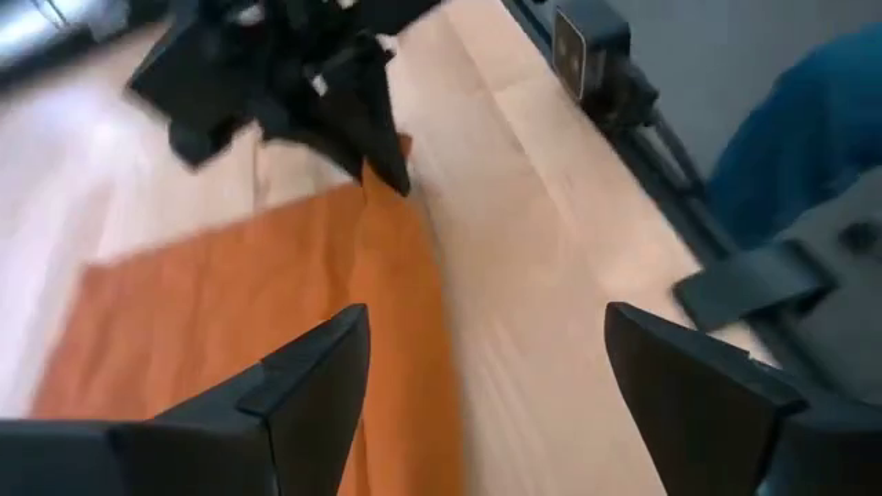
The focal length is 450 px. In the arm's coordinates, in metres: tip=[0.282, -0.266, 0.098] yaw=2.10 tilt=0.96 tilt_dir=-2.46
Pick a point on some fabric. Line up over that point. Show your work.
Fabric: pixel (197, 305)
Where the gripper would land: (517, 429)
Offset right in the picture ≈ -0.196 m
Offset up in the picture ≈ 0.086 m
Picture right, in the arm's axes = (cos(yaw), sin(yaw)) = (cos(2.10), sin(2.10)) = (-0.505, 0.863)
Picture up, in the arm's axes = (-sin(yaw), cos(yaw)) = (-0.863, -0.505)
Move = offset right · picture right + offset up · picture up = -0.196 · (-0.505, 0.863) + 0.086 · (-0.863, -0.505) = (0.025, -0.213) m
Goal = tip + move = (0.282, -0.266) + (0.025, -0.213) = (0.307, -0.479) m
Length of the move = √(0.025² + (-0.213)²) = 0.214 m
Lined up before the move (within 0.02 m)? 0.214 ≥ 0.02, so no
